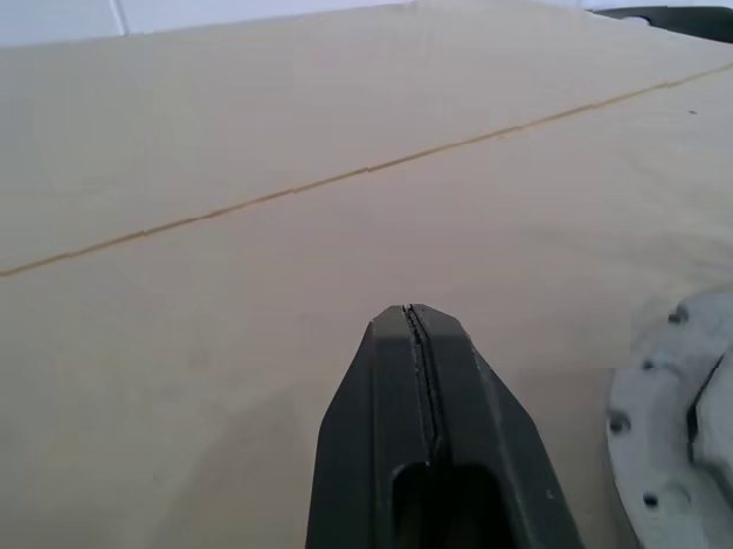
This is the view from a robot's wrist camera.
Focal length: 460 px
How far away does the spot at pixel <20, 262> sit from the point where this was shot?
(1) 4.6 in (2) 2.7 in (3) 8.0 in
(3)
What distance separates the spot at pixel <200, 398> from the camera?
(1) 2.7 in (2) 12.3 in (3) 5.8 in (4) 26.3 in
(3)
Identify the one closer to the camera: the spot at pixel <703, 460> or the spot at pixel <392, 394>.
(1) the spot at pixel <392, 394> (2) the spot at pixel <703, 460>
(1)
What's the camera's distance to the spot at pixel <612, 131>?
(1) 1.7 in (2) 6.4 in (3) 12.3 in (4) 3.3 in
(3)
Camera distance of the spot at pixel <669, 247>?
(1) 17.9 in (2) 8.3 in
(2)
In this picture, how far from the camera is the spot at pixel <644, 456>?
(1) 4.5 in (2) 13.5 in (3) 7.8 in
(1)
